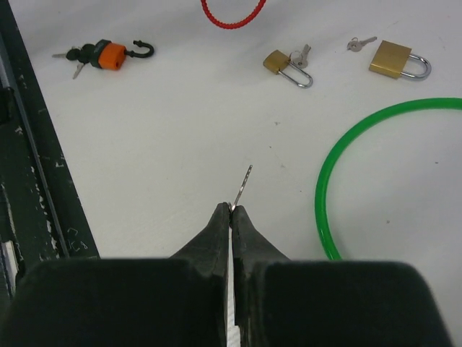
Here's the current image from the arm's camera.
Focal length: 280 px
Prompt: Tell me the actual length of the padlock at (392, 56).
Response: About 7.2 cm.

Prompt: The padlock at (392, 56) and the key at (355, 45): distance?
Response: About 5.4 cm.

